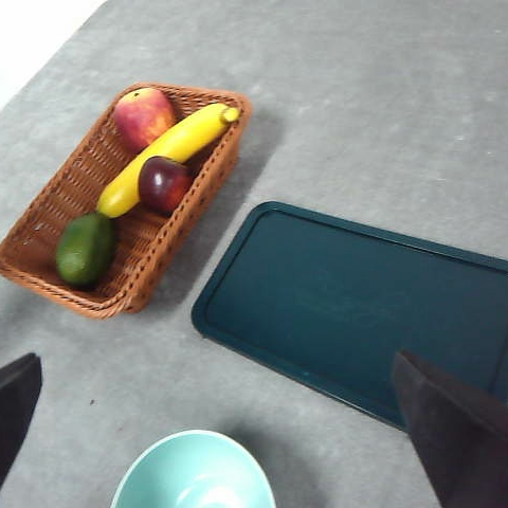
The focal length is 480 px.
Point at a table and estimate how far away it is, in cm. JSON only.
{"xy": [377, 126], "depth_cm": 52.4}
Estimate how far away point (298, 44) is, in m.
0.644
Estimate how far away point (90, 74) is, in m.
0.776
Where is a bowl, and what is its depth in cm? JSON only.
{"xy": [193, 472], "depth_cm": 37.7}
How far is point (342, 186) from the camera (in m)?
0.496
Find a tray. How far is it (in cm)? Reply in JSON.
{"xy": [368, 308], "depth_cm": 41.3}
